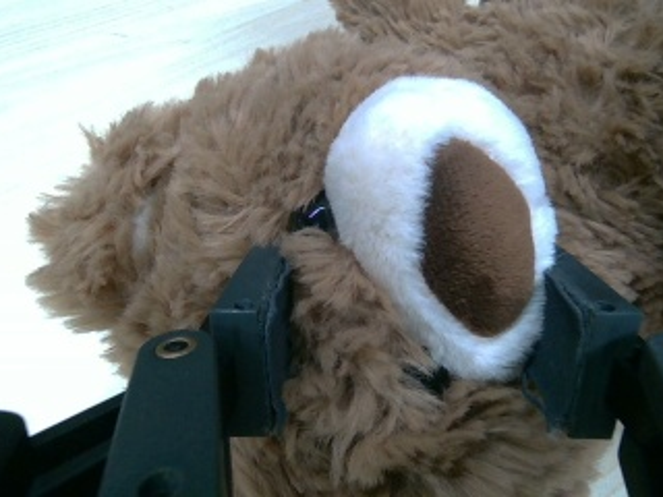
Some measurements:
In this picture, how far from the camera is the white muzzle at pixel (392, 195)? 88 mm.
In this picture, how far from the camera is point (431, 396)? 85 mm.
In this picture, how far from the camera is point (59, 119)? 209 mm.
In this picture, how far from the camera is point (291, 367)? 93 mm.
